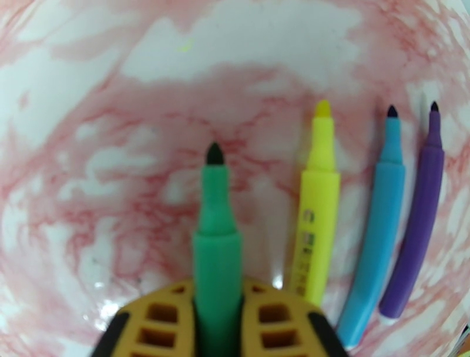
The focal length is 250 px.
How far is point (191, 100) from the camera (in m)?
0.09
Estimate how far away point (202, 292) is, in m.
0.06
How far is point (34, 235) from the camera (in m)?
0.09
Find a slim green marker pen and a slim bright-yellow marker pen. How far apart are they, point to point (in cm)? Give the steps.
Slim green marker pen: pixel (216, 239), depth ≈ 6.3 cm
Slim bright-yellow marker pen: pixel (320, 181), depth ≈ 8.0 cm
Difference across the image ≈ 3.8 cm
Depth difference = 8.0 - 6.3 = 1.7 cm
Distance = sqrt(difference across the image^2 + depth difference^2) = sqrt(3.8^2 + 1.7^2) = 4.2 cm
